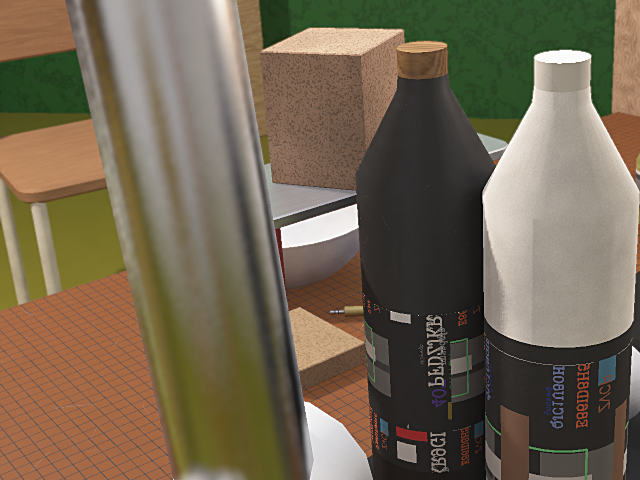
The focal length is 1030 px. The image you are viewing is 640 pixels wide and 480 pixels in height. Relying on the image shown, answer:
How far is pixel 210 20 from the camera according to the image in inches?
17.21

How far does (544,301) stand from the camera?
1.885ft

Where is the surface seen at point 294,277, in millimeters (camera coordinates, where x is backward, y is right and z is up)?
(-998, -25, -36)

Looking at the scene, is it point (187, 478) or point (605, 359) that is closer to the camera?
point (187, 478)

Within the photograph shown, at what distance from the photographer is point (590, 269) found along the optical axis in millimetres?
564

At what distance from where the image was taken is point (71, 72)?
4143mm

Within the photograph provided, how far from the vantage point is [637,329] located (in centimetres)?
91.6

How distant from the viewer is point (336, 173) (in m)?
0.690

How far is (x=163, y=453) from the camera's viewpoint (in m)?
0.789

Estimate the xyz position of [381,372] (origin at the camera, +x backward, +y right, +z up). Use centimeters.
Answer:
(-66.6, 4.0, -8.6)

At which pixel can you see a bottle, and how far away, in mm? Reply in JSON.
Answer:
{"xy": [559, 288], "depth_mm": 569}

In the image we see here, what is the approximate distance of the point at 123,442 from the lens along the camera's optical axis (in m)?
0.807

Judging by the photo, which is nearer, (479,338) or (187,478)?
(187,478)

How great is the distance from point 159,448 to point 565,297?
36.7 cm

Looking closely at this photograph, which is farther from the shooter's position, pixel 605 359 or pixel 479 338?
pixel 479 338

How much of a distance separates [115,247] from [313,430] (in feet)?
7.713

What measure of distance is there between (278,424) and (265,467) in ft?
0.073

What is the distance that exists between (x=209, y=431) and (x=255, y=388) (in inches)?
1.21
